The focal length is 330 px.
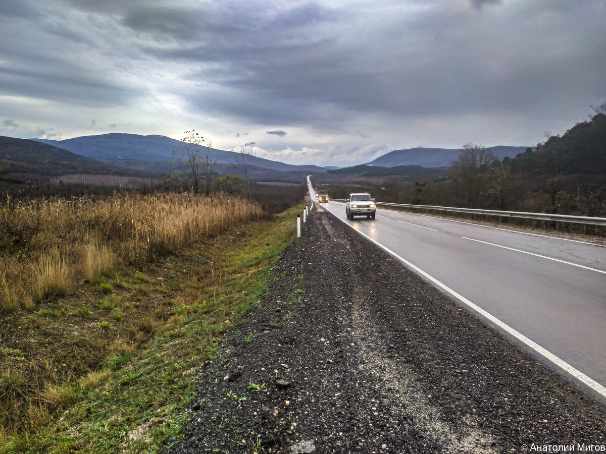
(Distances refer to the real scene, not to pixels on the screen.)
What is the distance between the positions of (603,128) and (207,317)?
37538 mm

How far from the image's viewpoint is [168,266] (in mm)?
10234

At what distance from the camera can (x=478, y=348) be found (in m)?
4.07

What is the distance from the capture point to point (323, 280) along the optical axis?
7.69 meters

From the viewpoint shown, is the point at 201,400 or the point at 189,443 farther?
the point at 201,400

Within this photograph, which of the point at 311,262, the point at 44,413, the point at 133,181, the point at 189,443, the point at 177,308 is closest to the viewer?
the point at 189,443

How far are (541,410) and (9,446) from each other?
16.5 feet

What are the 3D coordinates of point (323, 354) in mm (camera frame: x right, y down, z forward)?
(260, 1589, 4059)

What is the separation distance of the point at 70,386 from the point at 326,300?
4134 millimetres

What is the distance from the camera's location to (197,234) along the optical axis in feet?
44.8

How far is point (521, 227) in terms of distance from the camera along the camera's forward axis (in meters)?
17.0

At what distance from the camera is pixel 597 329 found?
441cm

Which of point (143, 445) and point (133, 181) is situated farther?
point (133, 181)

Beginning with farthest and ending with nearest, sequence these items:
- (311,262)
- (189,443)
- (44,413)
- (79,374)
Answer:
(311,262) → (79,374) → (44,413) → (189,443)

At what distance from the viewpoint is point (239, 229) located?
19.1m

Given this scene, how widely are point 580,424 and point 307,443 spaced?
7.41 ft

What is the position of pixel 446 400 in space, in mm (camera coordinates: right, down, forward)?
(1351, 1635, 3074)

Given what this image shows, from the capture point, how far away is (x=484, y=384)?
332cm

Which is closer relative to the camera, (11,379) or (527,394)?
(527,394)

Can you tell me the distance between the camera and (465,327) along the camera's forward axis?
15.4ft

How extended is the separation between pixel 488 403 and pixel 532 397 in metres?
0.44

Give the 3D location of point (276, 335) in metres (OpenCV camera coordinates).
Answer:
(-0.38, 1.58, 4.75)

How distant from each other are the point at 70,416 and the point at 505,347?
5.32 metres
